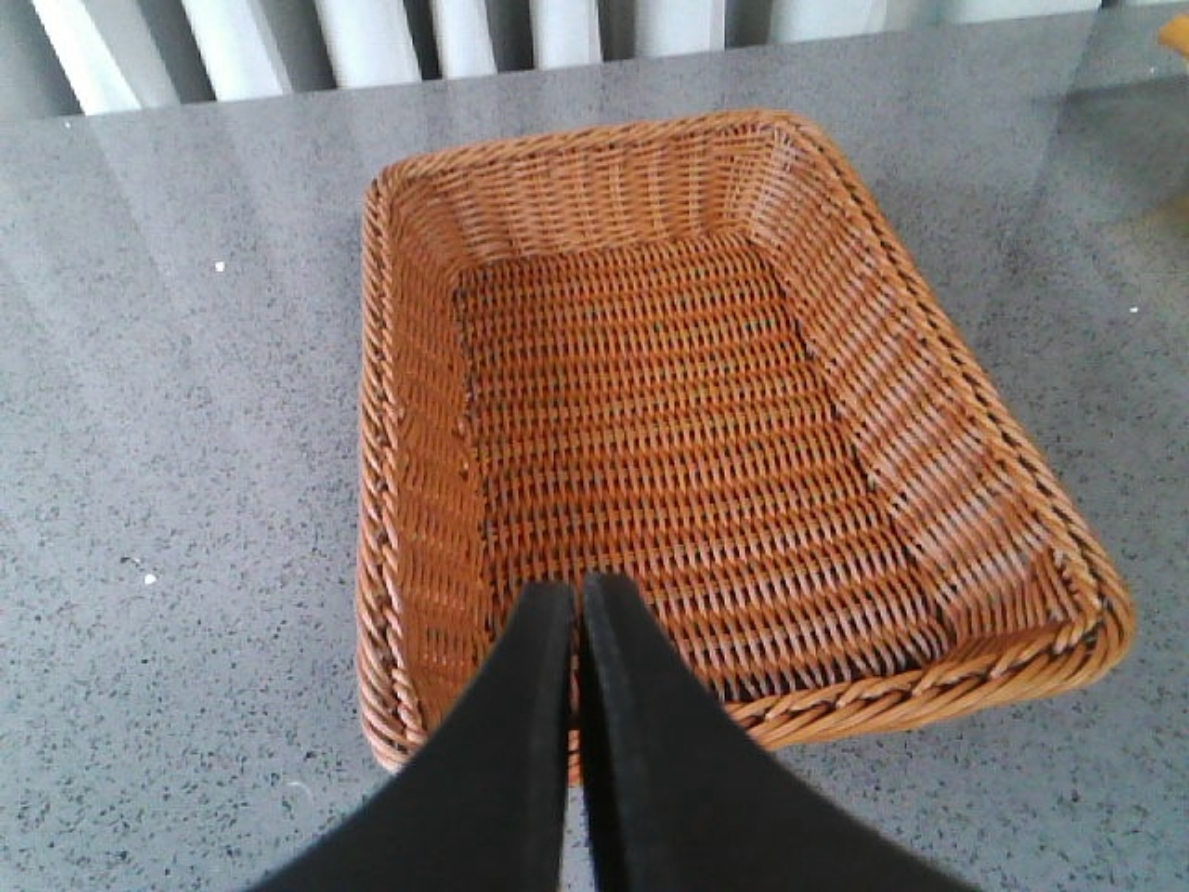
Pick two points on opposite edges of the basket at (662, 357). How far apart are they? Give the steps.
True span ≈ 24.1 cm
Edge pixels: (361, 450), (1008, 415)
Span in pixels = √((1008 - 361)² + (450 - 415)²) = 648 px
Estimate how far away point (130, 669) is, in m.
0.35
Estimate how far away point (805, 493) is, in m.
0.39
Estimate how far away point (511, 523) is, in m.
0.38
